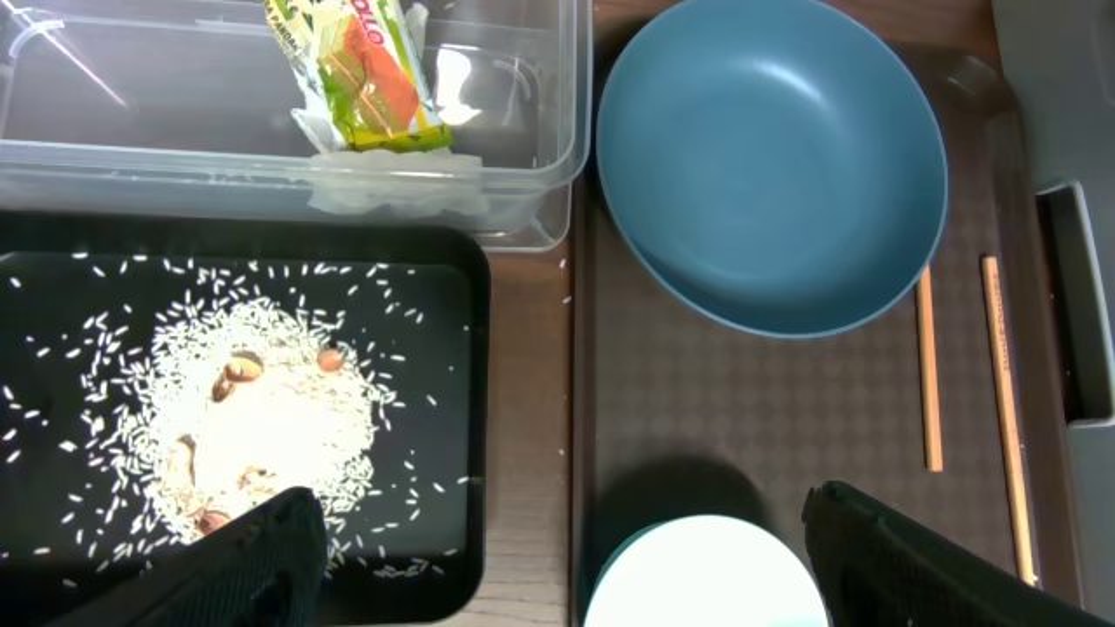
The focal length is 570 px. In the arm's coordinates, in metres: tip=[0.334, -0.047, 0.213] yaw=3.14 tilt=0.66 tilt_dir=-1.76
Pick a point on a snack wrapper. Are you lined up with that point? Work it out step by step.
Snack wrapper: pixel (342, 37)
Going straight down, the gripper lands at: (500, 451)
Offset right in the picture ≈ -0.080 m
Offset up in the picture ≈ 0.184 m
Picture right, in the arm's axes = (cos(yaw), sin(yaw)) = (cos(3.14), sin(3.14)) = (-1.000, 0.002)
Picture up, in the arm's axes = (-sin(yaw), cos(yaw)) = (-0.002, -1.000)
Move = offset right · picture right + offset up · picture up = -0.080 · (-1.000, 0.002) + 0.184 · (-0.002, -1.000) = (0.080, -0.184) m
New position = tip + move = (0.334, -0.047) + (0.080, -0.184) = (0.414, -0.231) m
Length of the move = √(0.080² + (-0.184)²) = 0.201 m
Lined up (within 0.02 m)? 0.201 ≥ 0.02, so no
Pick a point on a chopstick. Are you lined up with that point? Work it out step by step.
Chopstick: pixel (997, 319)
Going straight down, the gripper lands at: (500, 451)
Offset right in the picture ≈ 0.310 m
Offset up in the picture ≈ 0.082 m
Picture right, in the arm's axes = (cos(yaw), sin(yaw)) = (cos(3.14), sin(3.14)) = (-1.000, 0.002)
Picture up, in the arm's axes = (-sin(yaw), cos(yaw)) = (-0.002, -1.000)
Move = offset right · picture right + offset up · picture up = 0.310 · (-1.000, 0.002) + 0.082 · (-0.002, -1.000) = (-0.310, -0.081) m
New position = tip + move = (0.334, -0.047) + (-0.310, -0.081) = (0.024, -0.128) m
Length of the move = √((-0.310)² + (-0.081)²) = 0.320 m
Lined up (within 0.02 m)? 0.320 ≥ 0.02, so no
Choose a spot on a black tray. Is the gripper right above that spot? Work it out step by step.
Black tray: pixel (60, 295)
Going straight down, the gripper lands at: (500, 451)
Offset right in the picture ≈ -0.231 m
Offset up in the picture ≈ 0.078 m
Picture right, in the arm's axes = (cos(yaw), sin(yaw)) = (cos(3.14), sin(3.14)) = (-1.000, 0.002)
Picture up, in the arm's axes = (-sin(yaw), cos(yaw)) = (-0.002, -1.000)
Move = offset right · picture right + offset up · picture up = -0.231 · (-1.000, 0.002) + 0.078 · (-0.002, -1.000) = (0.231, -0.078) m
New position = tip + move = (0.334, -0.047) + (0.231, -0.078) = (0.565, -0.125) m
Length of the move = √(0.231² + (-0.078)²) = 0.244 m
Lined up (within 0.02 m)? 0.244 ≥ 0.02, so no
